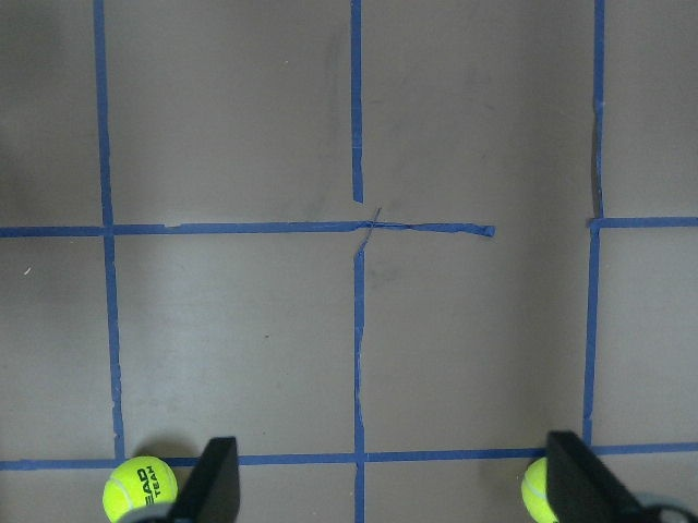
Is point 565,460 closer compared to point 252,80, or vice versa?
point 565,460

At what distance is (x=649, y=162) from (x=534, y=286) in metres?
0.167

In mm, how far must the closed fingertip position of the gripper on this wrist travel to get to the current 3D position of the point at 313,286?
350

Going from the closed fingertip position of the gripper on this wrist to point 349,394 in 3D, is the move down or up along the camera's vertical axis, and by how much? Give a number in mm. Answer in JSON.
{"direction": "down", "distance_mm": 77}

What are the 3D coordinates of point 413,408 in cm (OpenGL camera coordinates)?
(6.5, -14.9, -52.1)

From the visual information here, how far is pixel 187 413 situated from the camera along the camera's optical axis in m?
0.514

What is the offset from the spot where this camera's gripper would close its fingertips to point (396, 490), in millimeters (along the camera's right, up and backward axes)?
(36, -181, -369)

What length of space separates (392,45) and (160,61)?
0.724ft

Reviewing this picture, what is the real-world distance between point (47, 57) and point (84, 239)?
17.5 cm

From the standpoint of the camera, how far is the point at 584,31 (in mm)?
489

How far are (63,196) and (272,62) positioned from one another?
23.9 centimetres

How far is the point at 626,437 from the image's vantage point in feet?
1.745

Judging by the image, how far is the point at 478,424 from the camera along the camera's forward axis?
0.525 m

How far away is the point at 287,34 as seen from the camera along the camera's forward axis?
18.95 inches

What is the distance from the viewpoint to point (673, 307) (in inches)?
20.46

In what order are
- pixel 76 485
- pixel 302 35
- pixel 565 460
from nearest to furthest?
1. pixel 565 460
2. pixel 302 35
3. pixel 76 485

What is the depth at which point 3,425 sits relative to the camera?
0.509 meters

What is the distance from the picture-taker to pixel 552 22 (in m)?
0.488

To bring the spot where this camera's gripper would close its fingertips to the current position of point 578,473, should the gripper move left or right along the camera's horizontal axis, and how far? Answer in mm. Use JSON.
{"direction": "right", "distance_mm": 44}

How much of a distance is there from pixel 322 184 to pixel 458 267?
0.159 metres

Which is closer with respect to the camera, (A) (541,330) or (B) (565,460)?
(B) (565,460)

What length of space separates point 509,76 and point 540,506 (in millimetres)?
417

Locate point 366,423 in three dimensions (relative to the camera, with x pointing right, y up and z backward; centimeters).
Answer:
(1.7, -16.5, -52.1)

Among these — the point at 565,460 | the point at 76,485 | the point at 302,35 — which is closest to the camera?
the point at 565,460

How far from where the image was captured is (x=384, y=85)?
48.9 cm

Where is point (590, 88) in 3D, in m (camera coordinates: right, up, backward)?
(0.235, 0.171, -0.495)
